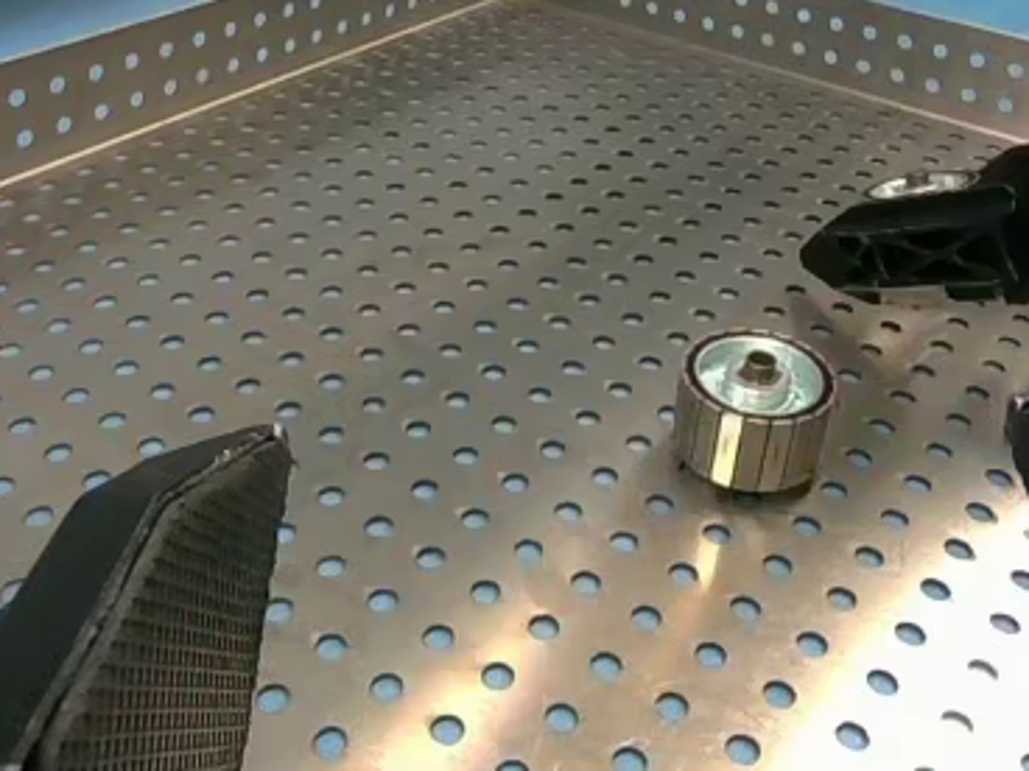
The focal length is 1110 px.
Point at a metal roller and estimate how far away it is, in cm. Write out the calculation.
Pixel: (756, 395)
Edges: (732, 490), (771, 333)
Size in the image = √((771 − 732)² + (490 − 333)²) = 162 px
True size ≈ 3.9 cm
Depth = focal length × true size ÷ size in the image = 1110 × 3.9 ÷ 162 = 26.7 cm
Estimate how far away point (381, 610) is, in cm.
22.1
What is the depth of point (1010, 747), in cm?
20.5
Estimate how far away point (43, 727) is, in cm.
6.1
